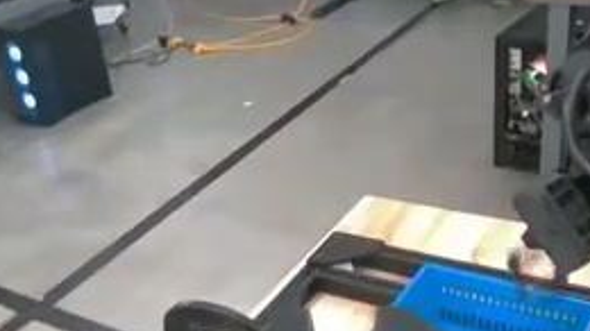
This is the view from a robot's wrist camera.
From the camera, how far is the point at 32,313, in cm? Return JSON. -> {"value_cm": 232.8}
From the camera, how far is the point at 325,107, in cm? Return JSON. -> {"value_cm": 357.5}
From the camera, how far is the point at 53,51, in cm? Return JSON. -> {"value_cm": 375.2}
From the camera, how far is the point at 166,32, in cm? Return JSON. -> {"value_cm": 505.2}
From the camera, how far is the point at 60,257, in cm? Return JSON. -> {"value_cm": 263.3}
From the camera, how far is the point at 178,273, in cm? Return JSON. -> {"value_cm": 243.2}
